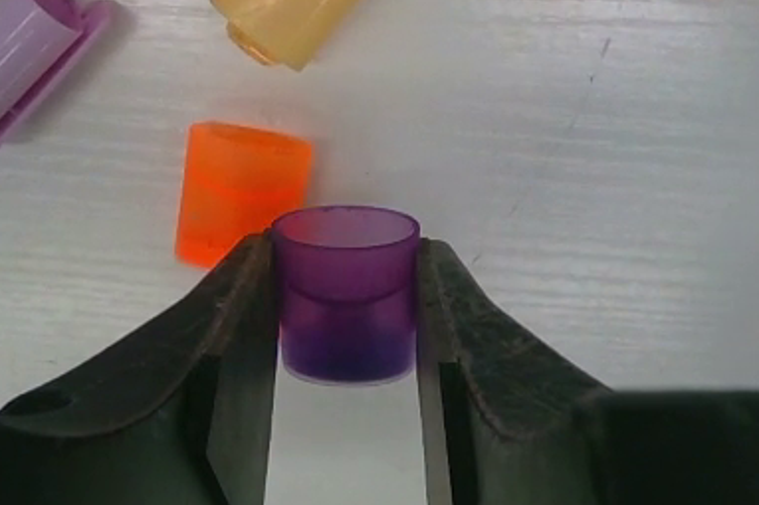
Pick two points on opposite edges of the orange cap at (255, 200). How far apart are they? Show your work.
Physical size ~ 2.7 cm
Edge pixels: (180, 191), (302, 206)
Apparent size = sqrt((302 - 180)**2 + (206 - 191)**2) = 123 px
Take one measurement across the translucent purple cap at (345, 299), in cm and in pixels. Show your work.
Physical size ~ 3.7 cm
Edge pixels: (345, 206), (345, 383)
Apparent size = 383 - 206 = 177 px
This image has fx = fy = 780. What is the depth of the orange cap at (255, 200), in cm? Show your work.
Depth = focal length * physical size / apparent size = 780 * 2.7 / 123 = 17.1 cm
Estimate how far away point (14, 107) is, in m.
0.163
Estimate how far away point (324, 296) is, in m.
0.146
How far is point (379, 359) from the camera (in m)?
0.149
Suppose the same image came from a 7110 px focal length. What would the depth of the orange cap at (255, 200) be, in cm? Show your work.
Depth = focal length * physical size / apparent size = 7110 * 2.7 / 123 = 156.1 cm
